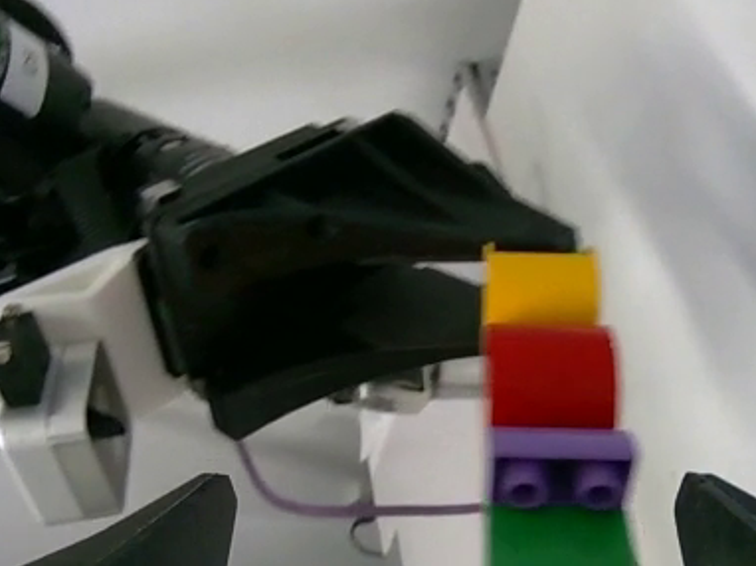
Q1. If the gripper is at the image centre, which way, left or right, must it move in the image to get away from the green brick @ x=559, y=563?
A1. Left

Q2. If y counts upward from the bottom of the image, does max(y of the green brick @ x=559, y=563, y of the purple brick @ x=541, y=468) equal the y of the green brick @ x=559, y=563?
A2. No

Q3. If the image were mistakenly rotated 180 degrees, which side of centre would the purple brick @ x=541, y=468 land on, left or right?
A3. Left

